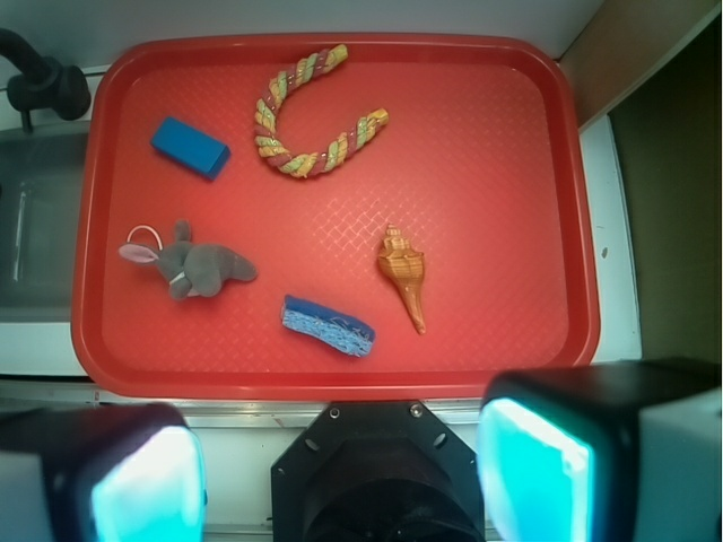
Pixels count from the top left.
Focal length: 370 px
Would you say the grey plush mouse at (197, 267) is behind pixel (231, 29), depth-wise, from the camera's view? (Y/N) N
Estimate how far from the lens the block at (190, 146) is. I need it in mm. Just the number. 297
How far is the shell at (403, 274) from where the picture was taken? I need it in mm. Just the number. 277
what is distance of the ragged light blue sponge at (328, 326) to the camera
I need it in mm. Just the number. 265
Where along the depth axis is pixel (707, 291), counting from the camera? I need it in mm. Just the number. 238
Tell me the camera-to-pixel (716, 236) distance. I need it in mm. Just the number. 227
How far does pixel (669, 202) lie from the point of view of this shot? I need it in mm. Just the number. 266
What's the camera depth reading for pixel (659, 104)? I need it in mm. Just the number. 264
